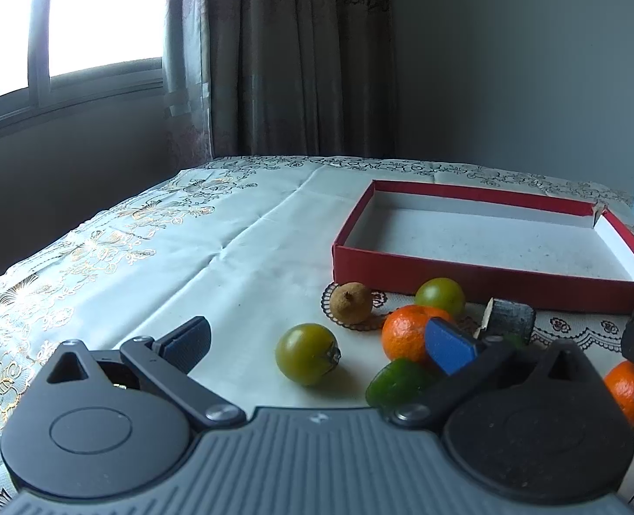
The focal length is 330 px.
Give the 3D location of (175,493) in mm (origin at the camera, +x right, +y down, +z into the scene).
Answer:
(-23, 39, 39)

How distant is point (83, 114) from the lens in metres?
0.61

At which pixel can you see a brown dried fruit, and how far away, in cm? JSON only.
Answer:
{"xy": [352, 303], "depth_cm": 20.7}

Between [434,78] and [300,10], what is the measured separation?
2.019 ft

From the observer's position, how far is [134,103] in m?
0.70

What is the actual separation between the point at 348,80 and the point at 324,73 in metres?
0.24

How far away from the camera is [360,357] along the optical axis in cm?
19.1

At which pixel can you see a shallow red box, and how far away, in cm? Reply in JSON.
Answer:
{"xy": [480, 284], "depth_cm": 21.3}

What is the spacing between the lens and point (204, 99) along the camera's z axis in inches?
26.89

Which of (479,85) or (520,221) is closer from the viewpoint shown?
(520,221)

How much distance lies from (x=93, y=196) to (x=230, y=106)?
1.404 ft

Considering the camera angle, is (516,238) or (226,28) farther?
(226,28)

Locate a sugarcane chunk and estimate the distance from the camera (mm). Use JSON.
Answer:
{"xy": [509, 317], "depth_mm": 164}

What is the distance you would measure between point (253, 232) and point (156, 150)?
0.62m

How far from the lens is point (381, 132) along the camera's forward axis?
4.220ft

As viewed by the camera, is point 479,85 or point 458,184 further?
point 479,85

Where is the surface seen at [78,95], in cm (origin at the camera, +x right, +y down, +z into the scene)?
(-60.8, -39.9, 58.1)

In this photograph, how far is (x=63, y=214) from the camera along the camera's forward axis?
2.113ft

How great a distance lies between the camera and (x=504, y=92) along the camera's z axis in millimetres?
930

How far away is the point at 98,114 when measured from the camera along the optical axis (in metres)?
0.64
